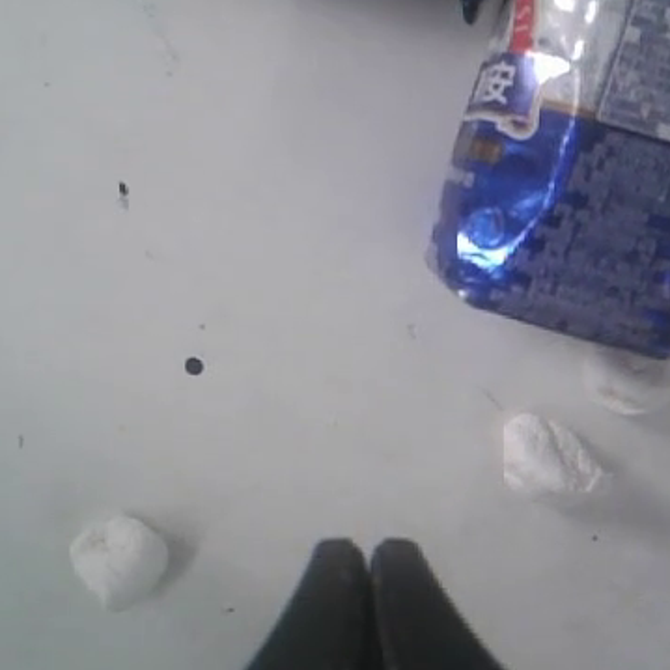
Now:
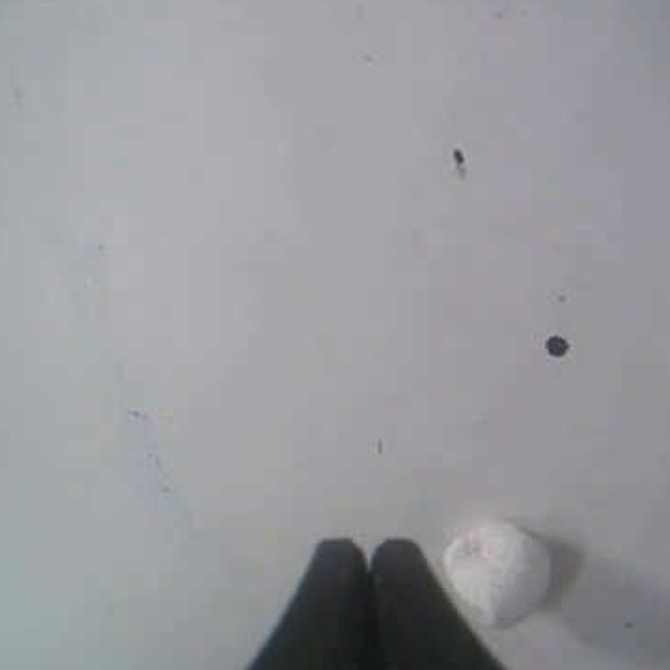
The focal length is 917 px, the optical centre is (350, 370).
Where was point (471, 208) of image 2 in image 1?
[129, 236]
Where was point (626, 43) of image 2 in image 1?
[271, 124]
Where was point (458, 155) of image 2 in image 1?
[122, 187]
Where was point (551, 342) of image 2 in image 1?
[189, 362]
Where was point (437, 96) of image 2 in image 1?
[108, 133]
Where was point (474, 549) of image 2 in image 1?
[100, 540]
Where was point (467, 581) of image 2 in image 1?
[89, 568]
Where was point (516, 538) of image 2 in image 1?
[138, 531]
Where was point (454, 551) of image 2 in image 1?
[81, 541]
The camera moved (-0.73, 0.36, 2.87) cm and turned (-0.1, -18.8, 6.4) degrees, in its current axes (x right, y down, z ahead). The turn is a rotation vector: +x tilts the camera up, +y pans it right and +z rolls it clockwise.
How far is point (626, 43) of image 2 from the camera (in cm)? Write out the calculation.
Match in image 1: (271, 124)
Lens distortion: small
Corrected for the turn = (271, 124) rotated by (0.1, 18.8, -6.4) degrees = (548, 110)
Shift in x = 548 − 626 = -78 px
Pixels from centre = 548 − 350 = 198 px
Depth = (focal length × move right − pixels from centre × move ahead) / shift = (917 × (-0.73) − 198 × 2.87) / (-78) = (-669.41 − 568.26) / (-78) = -1237.67 / (-78) = 15.9 cm
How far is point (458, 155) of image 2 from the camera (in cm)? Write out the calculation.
Match in image 1: (122, 187)
Lens distortion: small
Corrected for the turn = (122, 187) rotated by (0.1, 18.8, -6.4) degrees = (409, 200)
Shift in x = 409 − 458 = -49 px
Pixels from centre = 409 − 350 = 59 px
Depth = (focal length × move right − pixels from centre × move ahead) / shift = (917 × (-0.73) − 59 × 2.87) / (-49) = (-669.41 − 169.33) / (-49) = -838.74 / (-49) = 17.1 cm
